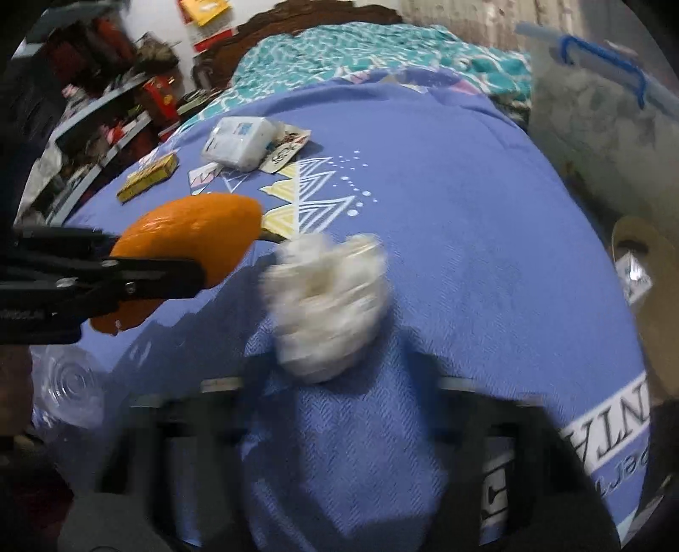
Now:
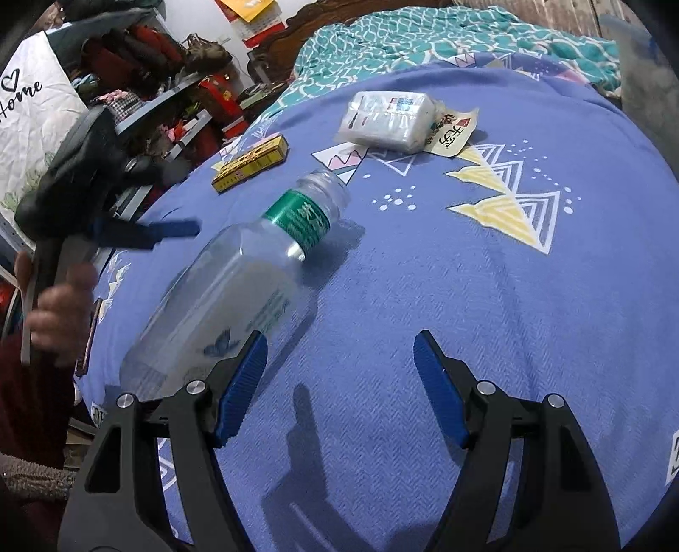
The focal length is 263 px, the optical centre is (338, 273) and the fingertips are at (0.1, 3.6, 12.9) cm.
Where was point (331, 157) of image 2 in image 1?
[197, 175]
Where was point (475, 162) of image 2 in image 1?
[288, 176]
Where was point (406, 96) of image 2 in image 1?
[250, 121]
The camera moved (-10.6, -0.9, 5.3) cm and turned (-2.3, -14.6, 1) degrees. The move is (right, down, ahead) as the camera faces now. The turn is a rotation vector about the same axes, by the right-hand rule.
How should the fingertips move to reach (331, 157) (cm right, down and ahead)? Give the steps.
In image 1: (197, 175)
Lens distortion: too large to triangulate
Estimated depth: about 28.7 cm
Right of the camera: about -0.9 cm
Down from the camera: about -13.7 cm
From the fingertips = (right, down, depth) - fingertips = (-0.9, -13.7, 28.7) - (0.1, 3.6, 12.9) = (-1.0, -17.3, 15.8) cm
Between the fingers? no
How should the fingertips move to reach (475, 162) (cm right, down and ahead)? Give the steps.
In image 1: (288, 176)
Lens distortion: too large to triangulate
Estimated depth: about 18.9 cm
Right of the camera: about 11.7 cm
Down from the camera: about -9.6 cm
From the fingertips = (right, down, depth) - fingertips = (11.7, -9.6, 18.9) - (0.1, 3.6, 12.9) = (11.6, -13.2, 6.0) cm
Between the fingers? no
